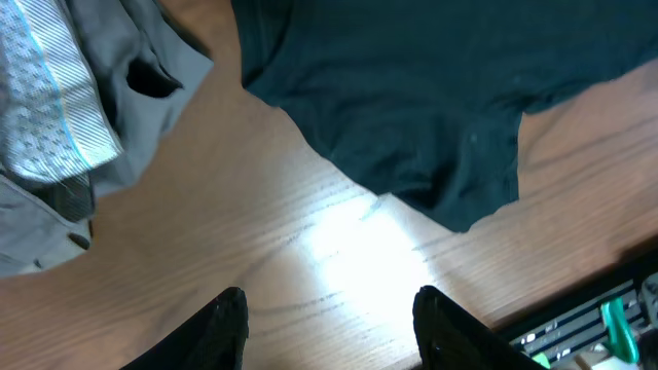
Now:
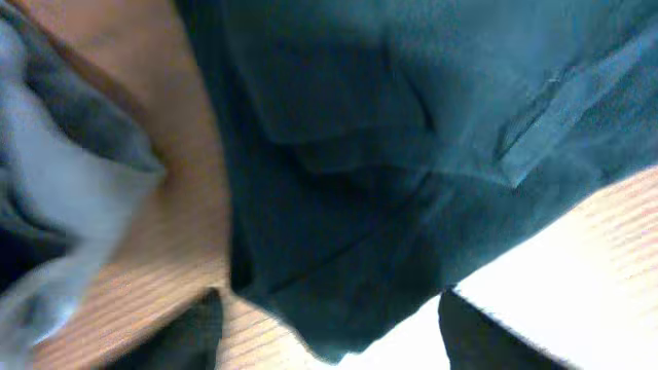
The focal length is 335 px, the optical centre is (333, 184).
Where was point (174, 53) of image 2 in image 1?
[216, 18]
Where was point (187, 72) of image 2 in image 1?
[222, 26]
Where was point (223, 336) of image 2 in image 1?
on the gripper
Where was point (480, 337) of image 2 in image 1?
on the gripper
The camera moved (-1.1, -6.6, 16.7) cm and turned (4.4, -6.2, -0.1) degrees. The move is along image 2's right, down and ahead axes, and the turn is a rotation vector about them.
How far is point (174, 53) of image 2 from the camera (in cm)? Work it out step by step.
Same point in image 1: (216, 18)
Lens distortion: small
With the camera's turn undone = (216, 18) rotated by (-4.4, 6.2, 0.1) degrees = (259, 53)
Disparity in x = 259 - 174 = 85 px
Pixels from centre = 259 - 333 = -74 px
Depth = (focal length · move right - pixels from centre · move ahead) / disparity = (335 · (-1.1) - (-74) · 16.7) / 85 = (-368.5 - (-1235.8)) / 85 = 867.3 / 85 = 10.2 cm
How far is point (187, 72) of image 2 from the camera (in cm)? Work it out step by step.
Same point in image 1: (222, 26)
Lens distortion: small
With the camera's turn undone = (222, 26) rotated by (-4.4, 6.2, 0.1) degrees = (264, 60)
Disparity in x = 264 - 187 = 77 px
Pixels from centre = 264 - 333 = -69 px
Depth = (focal length · move right - pixels from centre · move ahead) / disparity = (335 · (-1.1) - (-69) · 16.7) / 77 = (-368.5 - (-1152.3)) / 77 = 783.8 / 77 = 10.2 cm
